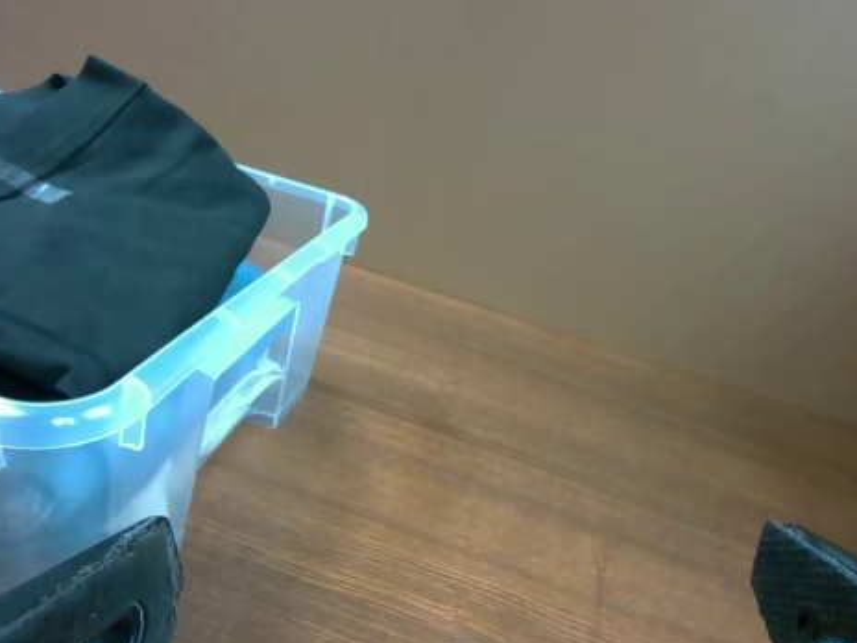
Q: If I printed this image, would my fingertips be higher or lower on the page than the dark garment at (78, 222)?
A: Lower
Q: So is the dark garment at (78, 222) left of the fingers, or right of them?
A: Left
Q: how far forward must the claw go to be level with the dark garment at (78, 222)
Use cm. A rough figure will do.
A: 20 centimetres
